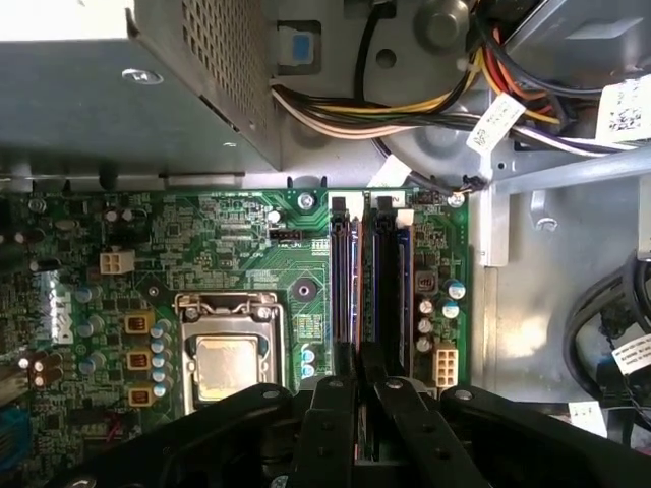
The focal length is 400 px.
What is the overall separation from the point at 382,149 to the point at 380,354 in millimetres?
100

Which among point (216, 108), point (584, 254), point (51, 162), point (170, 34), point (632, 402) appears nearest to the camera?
point (170, 34)

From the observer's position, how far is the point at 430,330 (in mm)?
190

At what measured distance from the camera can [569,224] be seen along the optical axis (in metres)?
0.21

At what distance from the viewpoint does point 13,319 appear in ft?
0.66

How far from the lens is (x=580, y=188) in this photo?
0.21 meters

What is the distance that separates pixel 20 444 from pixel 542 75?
30.4 centimetres

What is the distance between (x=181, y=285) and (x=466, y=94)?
16.7cm

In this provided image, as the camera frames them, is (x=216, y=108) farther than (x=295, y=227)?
No

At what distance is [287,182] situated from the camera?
20.3 cm

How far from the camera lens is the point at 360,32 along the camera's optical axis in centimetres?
19.8

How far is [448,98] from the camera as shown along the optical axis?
185 millimetres

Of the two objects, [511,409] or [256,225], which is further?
[256,225]

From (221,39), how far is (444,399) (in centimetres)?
10.8

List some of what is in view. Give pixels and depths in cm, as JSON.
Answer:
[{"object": "grey power supply box", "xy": [123, 82], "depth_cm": 6.9}, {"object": "processor socket", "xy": [226, 367], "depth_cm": 19.6}]

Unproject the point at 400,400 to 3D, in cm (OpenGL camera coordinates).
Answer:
(2.0, -4.1, -10.8)

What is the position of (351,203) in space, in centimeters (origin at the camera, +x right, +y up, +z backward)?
(1.2, 2.1, -18.9)

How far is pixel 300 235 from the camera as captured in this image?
192mm
